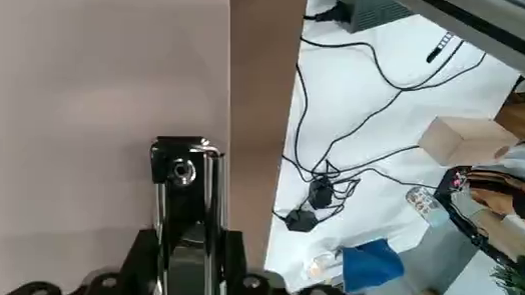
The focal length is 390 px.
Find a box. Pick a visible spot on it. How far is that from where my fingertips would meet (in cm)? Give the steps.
Where the fingertips would meet: at (192, 251), depth ≈ 15.6 cm
Box: at (455, 140), depth ≈ 96.0 cm
Forward = object depth − fingertip depth = 96.0 − 15.6 = 80.4 cm
Right of the fingertips ≈ 61.1 cm
Down from the fingertips ≈ -1.3 cm
Distance = √(forward² + right² + down²) = √(80.4² + 61.1² + (-1.3)²) = 101.0 cm
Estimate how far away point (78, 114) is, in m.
0.152
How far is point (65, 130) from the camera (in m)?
0.154
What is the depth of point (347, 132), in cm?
90.5
